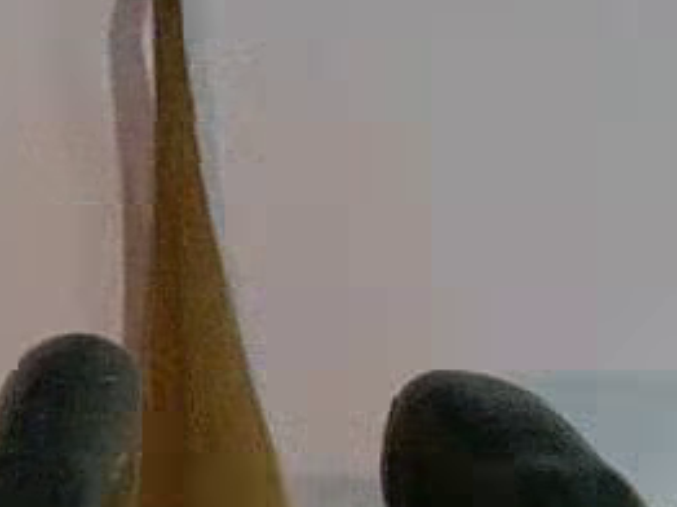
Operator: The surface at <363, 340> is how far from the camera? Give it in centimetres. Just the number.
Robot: 12.5
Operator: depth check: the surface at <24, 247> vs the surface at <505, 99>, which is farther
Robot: surface at <505, 99>
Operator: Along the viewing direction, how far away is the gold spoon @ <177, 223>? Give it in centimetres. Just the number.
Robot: 12.7
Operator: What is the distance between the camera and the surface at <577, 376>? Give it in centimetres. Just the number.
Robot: 12.8
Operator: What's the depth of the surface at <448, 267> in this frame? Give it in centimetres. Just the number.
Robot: 13.4
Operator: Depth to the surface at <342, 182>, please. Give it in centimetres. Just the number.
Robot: 14.0
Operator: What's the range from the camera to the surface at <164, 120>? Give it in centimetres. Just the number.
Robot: 13.8
